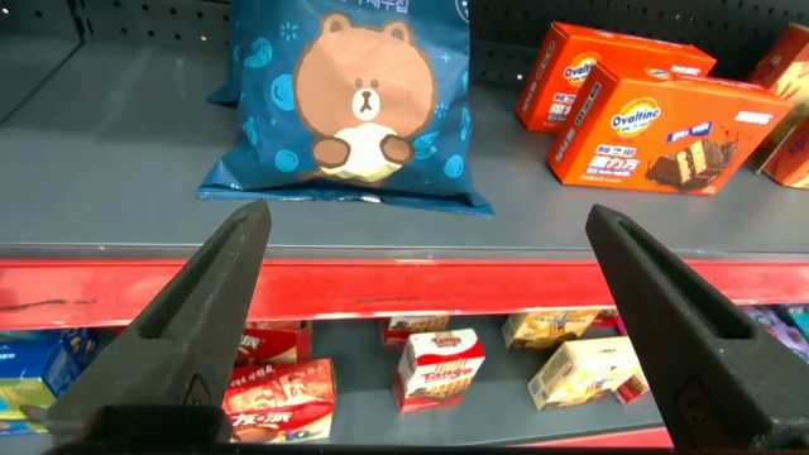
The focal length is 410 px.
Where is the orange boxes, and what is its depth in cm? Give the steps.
Position in the image: (669, 120)
Edges: (565, 120), (760, 142)
Size in pixels = √((760 - 565)² + (142 - 120)²) = 196 px
Actual size ≈ 18.0 cm
Depth = focal length × actual size / size in pixels = 410 × 18.0 / 196 = 37.7 cm
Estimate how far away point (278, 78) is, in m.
0.25
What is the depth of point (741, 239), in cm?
36.5
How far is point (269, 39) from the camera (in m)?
0.24
